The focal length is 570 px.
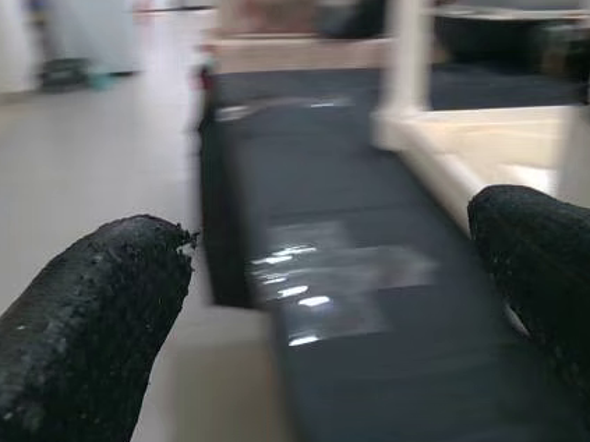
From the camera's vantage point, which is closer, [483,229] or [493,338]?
[483,229]

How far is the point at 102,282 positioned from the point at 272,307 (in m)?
0.31

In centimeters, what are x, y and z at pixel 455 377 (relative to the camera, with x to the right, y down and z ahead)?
(8.8, 8.5, 31.3)

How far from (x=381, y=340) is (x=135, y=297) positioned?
10.90 inches

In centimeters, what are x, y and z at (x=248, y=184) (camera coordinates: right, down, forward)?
(-4.5, -3.7, 56.0)

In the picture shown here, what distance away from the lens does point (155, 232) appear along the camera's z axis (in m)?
0.09

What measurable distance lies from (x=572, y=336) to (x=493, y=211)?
0.03m

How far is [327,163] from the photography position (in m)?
0.59

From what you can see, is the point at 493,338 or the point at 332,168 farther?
the point at 332,168

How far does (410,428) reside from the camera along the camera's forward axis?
282mm

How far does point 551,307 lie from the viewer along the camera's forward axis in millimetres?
80

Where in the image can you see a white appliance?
(89, 9)

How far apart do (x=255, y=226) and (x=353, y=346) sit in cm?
17.4

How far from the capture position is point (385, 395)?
30.2 cm

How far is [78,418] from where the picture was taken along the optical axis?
0.224 ft

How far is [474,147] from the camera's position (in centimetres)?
53.1

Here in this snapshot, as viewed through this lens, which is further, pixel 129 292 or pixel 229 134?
pixel 229 134

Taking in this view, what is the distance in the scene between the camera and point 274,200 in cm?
52.2
